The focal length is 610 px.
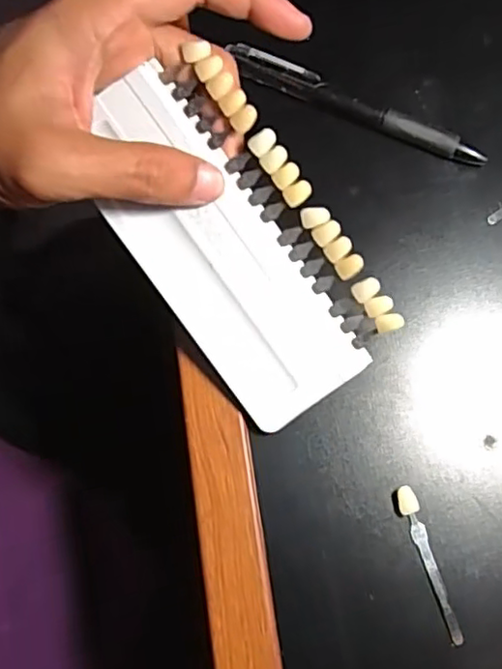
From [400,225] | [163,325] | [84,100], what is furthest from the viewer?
[163,325]

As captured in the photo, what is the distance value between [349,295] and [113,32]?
13.0 centimetres

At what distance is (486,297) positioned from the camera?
0.866ft

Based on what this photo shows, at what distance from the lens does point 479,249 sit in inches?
10.61

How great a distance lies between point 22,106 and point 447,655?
25.3 centimetres

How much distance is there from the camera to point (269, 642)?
24.4 centimetres

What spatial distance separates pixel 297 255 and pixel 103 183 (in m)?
0.077

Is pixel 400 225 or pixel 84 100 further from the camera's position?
pixel 400 225

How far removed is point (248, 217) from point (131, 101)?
67mm

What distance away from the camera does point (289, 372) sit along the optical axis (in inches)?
10.10

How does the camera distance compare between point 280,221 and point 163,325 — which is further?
point 163,325

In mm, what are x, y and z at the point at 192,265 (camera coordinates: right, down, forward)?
(-21, -29, 258)

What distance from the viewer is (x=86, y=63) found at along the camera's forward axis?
0.225m

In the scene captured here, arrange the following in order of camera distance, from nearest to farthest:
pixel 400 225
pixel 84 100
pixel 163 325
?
pixel 84 100 < pixel 400 225 < pixel 163 325

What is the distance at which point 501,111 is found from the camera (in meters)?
0.286

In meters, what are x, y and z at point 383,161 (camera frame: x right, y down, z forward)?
(0.064, -0.083, 0.280)

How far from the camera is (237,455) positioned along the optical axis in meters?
0.261

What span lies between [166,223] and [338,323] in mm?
81

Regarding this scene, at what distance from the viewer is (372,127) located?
0.924 feet

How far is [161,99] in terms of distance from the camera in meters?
0.253

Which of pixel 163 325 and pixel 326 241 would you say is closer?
pixel 326 241

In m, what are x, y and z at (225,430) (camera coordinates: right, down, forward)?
(-0.008, 0.038, 0.263)

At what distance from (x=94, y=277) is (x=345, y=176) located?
320 mm
